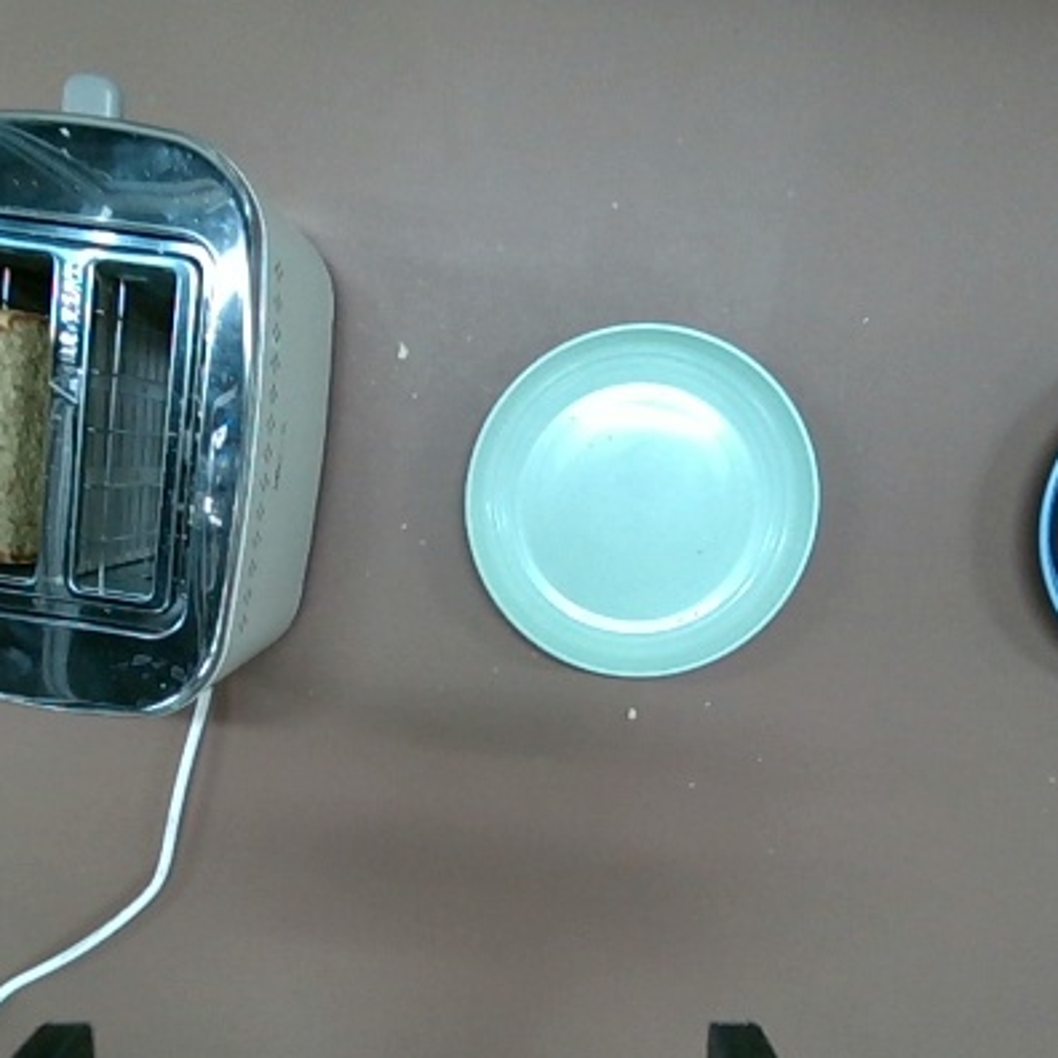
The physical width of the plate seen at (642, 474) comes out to 19.8 cm.
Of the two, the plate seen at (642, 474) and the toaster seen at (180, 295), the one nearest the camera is the toaster.
